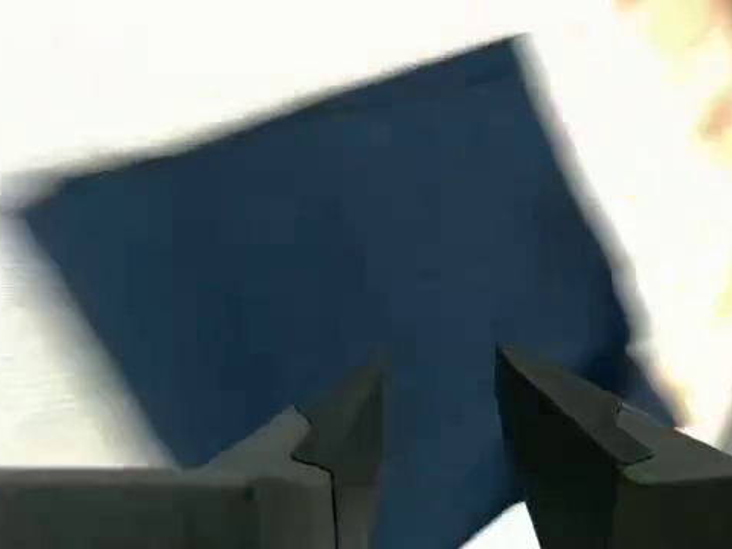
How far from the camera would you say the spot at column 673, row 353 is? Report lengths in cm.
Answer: about 30.0 centimetres
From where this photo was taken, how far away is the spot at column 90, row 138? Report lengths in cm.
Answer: about 17.4 centimetres
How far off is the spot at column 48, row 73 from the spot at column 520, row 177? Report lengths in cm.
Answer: about 20.6 centimetres
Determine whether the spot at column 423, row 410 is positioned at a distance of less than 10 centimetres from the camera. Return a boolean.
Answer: false
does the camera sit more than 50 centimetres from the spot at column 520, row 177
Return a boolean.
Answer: false
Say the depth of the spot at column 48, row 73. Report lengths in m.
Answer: about 0.170 metres
